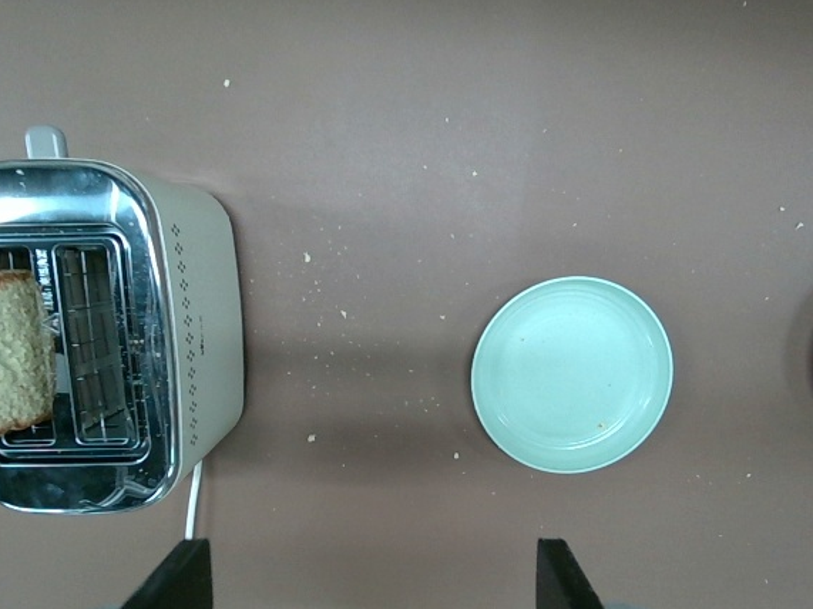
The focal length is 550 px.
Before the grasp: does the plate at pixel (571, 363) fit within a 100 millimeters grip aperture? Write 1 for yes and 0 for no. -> 0
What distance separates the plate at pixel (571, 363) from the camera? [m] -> About 0.553 meters.
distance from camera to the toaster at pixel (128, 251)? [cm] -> About 36.2 centimeters.
